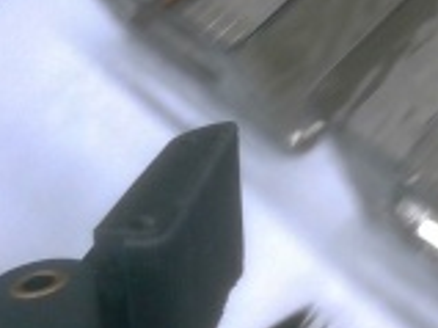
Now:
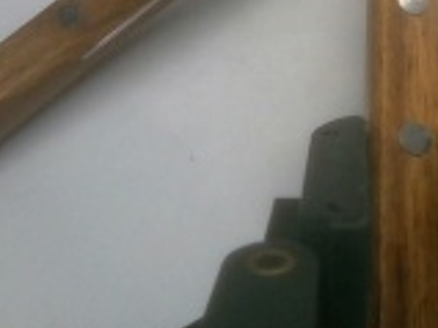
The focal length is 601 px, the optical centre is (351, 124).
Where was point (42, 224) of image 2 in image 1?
out of view
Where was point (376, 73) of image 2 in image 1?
out of view
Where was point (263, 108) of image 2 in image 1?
out of view
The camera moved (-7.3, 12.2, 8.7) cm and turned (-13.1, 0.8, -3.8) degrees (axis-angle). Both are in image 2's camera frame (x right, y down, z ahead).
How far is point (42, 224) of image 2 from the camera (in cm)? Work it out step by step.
Match in image 1: out of view, so can't triangulate
Depth ≈ 12.4 cm
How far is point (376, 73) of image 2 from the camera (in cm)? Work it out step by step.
Match in image 1: out of view, so can't triangulate
Depth ≈ 9.7 cm
